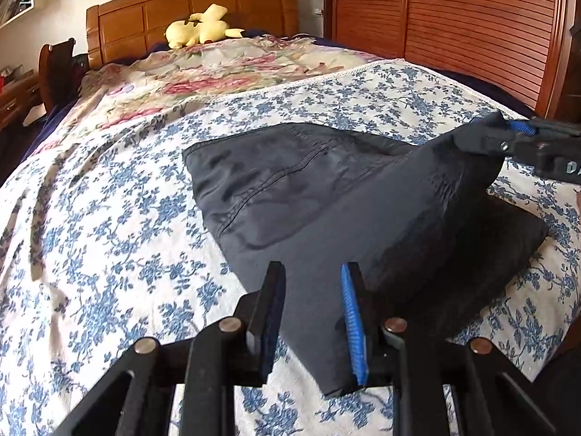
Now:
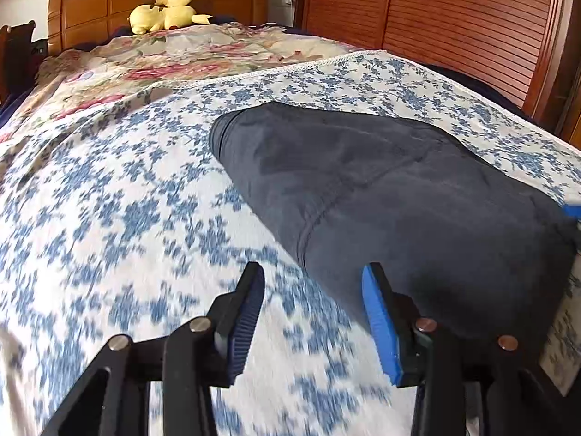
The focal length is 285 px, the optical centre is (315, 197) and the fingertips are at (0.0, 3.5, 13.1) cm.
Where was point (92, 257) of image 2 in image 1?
[131, 235]
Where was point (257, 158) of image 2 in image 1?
[270, 165]
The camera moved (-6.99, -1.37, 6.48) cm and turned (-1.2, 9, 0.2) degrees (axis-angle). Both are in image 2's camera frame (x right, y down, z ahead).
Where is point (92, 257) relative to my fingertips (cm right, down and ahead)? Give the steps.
Same point in image 1: (131, 235)
Lens distortion: too large to triangulate
Depth by eye ≈ 21.0 cm
Right of the camera ≈ -22.0 cm
Down from the camera ≈ 5.9 cm
From the fingertips = (right, down, depth) − fingertips = (-22.0, 5.9, 21.0) − (0.0, 3.5, 13.1) = (-22.0, 2.4, 7.9) cm
Is that point where the fingertips would close? no
